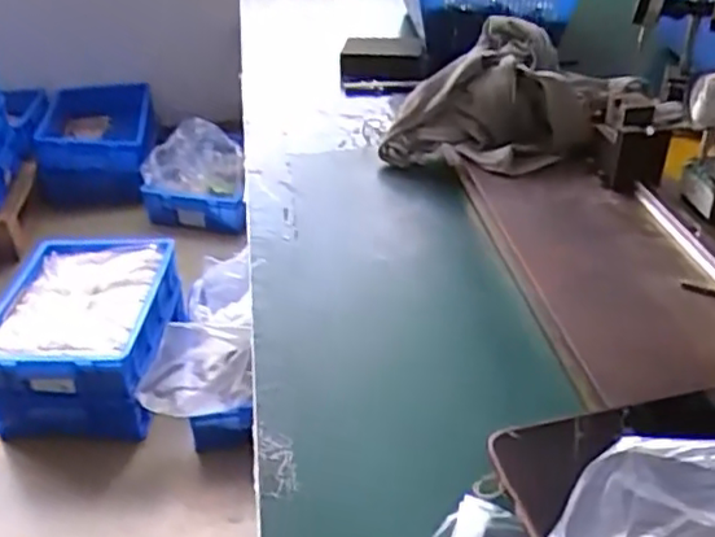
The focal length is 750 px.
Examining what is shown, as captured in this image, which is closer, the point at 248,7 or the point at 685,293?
the point at 685,293

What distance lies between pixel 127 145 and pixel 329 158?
188.6 centimetres

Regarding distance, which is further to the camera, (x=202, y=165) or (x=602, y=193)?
(x=202, y=165)

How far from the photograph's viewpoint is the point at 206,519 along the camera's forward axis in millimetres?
1298

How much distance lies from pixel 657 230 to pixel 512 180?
128 millimetres

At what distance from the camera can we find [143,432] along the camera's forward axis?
1426mm

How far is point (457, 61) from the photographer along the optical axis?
0.714m

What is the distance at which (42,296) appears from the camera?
1.563 meters

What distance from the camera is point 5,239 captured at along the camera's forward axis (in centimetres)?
202.5

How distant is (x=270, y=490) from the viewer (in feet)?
1.281

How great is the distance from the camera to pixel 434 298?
52.4 cm

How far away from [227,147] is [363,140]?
1.707 metres

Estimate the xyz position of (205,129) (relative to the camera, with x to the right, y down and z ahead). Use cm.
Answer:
(-49.4, -45.1, 241.5)

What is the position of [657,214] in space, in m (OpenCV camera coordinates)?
(0.222, -0.040, 0.562)

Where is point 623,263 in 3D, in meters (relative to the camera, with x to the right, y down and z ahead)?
(0.185, -0.003, 0.527)

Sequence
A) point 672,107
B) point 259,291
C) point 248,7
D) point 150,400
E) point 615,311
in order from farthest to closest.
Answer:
point 248,7
point 150,400
point 672,107
point 259,291
point 615,311

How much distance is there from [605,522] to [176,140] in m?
2.246

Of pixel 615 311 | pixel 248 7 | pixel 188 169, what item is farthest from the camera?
pixel 188 169

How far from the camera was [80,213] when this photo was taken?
7.850ft

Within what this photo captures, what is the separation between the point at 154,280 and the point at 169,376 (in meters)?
0.266

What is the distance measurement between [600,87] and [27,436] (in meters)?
1.257

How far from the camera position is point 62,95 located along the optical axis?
2660 mm

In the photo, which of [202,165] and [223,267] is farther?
[202,165]
